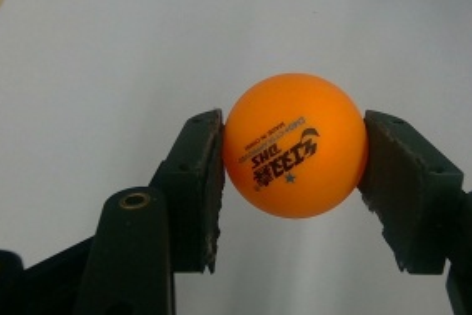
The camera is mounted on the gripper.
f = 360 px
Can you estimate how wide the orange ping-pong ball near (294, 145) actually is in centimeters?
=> 3.3
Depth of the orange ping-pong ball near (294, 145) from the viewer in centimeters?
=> 7.6
